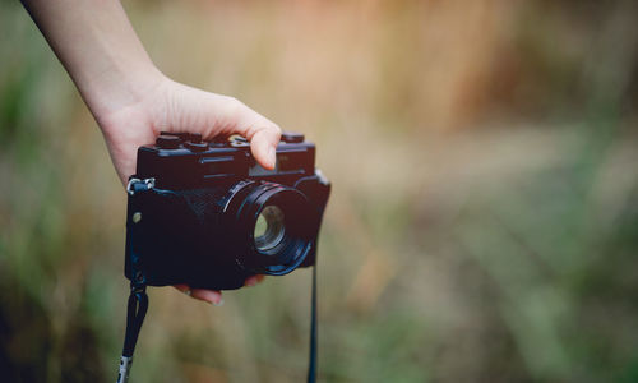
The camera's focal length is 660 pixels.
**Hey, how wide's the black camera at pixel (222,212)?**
~11.9 cm

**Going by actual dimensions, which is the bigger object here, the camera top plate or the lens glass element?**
the camera top plate

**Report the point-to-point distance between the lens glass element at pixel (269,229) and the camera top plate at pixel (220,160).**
~6.6 cm

